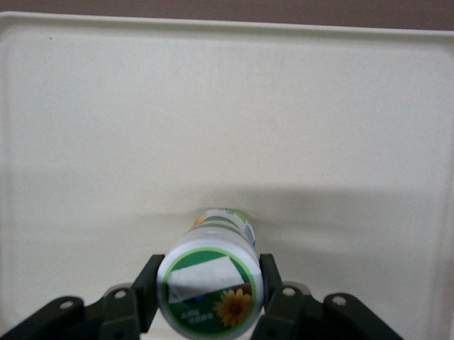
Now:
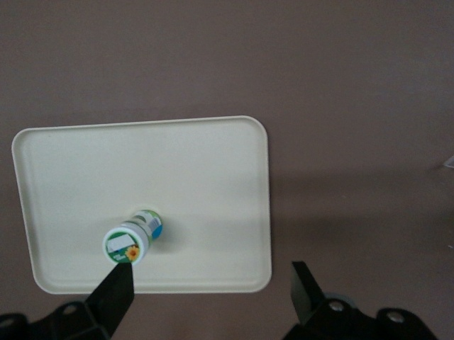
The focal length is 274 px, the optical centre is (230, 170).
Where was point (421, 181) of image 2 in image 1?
out of view
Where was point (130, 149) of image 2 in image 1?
[209, 80]
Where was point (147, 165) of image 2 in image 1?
[239, 115]
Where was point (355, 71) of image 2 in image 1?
out of view
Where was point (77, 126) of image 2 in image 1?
[111, 21]
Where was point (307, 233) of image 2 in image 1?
out of view
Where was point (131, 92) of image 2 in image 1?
out of view
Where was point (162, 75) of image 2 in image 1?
out of view
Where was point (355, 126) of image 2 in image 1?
out of view
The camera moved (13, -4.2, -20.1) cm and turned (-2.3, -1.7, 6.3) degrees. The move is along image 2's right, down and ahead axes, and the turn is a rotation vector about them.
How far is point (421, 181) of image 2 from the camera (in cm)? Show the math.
In image 1: out of view, so can't triangulate
Estimated depth ≈ 38.4 cm
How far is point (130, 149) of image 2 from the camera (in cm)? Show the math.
In image 1: (209, 80)
Lens distortion: small
Corrected for the turn = (209, 80) rotated by (2.3, 1.7, -6.3) degrees = (206, 70)
Disparity in y = 70 − 149 = -79 px
Pixels from centre = 70 − 170 = -100 px
Depth = (focal length × move down − pixels from centre × move ahead) ÷ disparity = (274 × (-4.2) − (-100) × (-20.1)) ÷ (-79) = (-1150.8 − 2010) ÷ (-79) = -3160.8 ÷ (-79) = 40.0 cm
